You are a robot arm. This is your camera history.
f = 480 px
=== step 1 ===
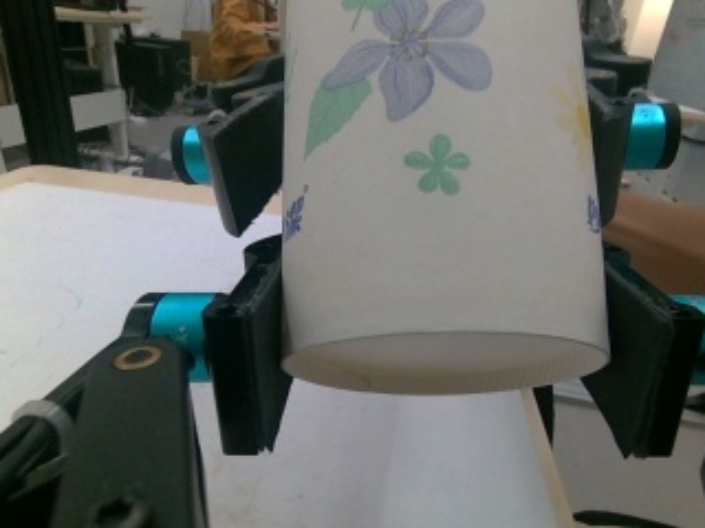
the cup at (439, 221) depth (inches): 2.7
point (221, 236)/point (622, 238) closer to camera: point (622, 238)
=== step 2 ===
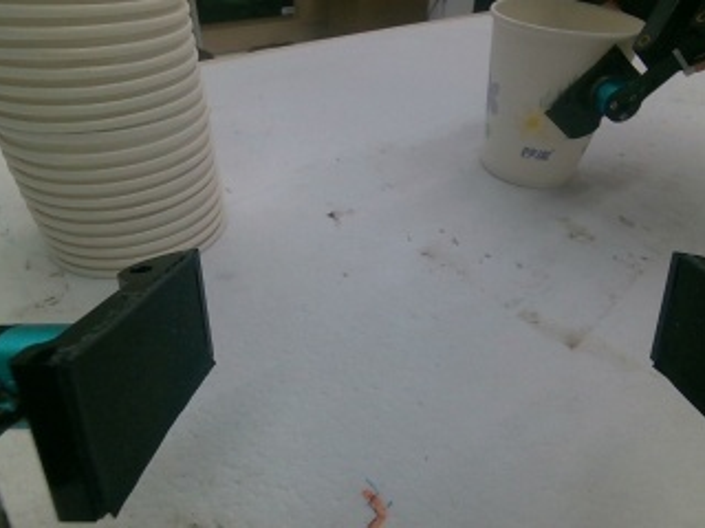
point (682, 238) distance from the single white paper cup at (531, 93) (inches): 4.0
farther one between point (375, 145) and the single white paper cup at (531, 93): point (375, 145)
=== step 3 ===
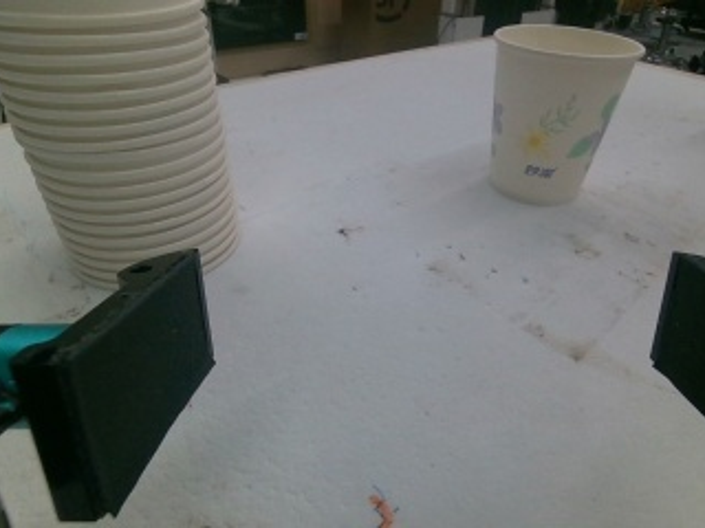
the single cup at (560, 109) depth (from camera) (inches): 8.8
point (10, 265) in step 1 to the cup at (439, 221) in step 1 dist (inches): 16.5
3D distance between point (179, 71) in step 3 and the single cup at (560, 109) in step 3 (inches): 6.7
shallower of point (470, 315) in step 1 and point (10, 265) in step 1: point (470, 315) in step 1
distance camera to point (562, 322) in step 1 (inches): 2.7
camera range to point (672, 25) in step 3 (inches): 118.2
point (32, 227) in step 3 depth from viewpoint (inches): 9.2
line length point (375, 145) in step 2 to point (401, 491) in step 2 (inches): 8.5
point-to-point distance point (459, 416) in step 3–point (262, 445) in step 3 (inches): 2.3
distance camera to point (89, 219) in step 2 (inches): 6.9
